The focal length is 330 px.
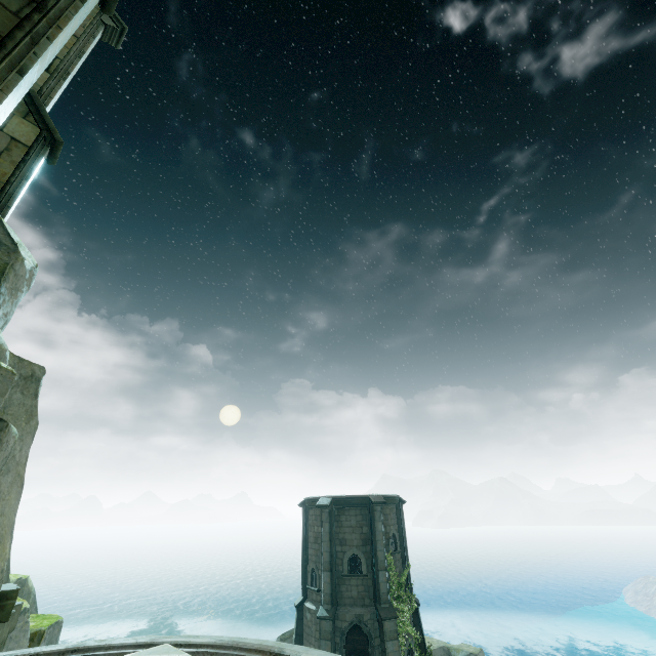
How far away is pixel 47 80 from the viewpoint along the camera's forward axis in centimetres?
844

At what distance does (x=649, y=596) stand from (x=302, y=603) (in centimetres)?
6355

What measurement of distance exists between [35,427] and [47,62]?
23.3 feet

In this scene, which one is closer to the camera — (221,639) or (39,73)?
(221,639)

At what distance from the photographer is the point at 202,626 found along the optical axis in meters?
75.9

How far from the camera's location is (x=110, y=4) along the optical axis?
19.5 feet

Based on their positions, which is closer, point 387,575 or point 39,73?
point 39,73

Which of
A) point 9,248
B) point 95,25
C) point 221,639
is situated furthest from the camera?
point 95,25

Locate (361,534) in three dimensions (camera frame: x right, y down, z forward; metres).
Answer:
(2.05, 12.72, 20.20)

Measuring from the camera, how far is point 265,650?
10.4ft

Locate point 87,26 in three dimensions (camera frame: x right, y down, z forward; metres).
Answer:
(-7.31, -9.18, 9.98)

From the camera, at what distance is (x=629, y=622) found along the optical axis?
46.6 m

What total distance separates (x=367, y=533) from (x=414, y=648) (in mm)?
6397

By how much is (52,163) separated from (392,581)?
80.8 feet

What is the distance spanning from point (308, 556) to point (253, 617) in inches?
3155

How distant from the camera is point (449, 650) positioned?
76.8 feet

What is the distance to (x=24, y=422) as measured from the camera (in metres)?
7.06

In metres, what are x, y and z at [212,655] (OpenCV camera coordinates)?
(-1.15, 3.25, 3.26)

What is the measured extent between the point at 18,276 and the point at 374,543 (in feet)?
69.9

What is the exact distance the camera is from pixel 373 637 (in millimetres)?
17703

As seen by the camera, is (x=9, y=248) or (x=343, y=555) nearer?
(x=9, y=248)

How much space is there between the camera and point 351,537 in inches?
792

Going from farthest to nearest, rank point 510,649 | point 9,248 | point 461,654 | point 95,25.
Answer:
point 510,649
point 461,654
point 95,25
point 9,248
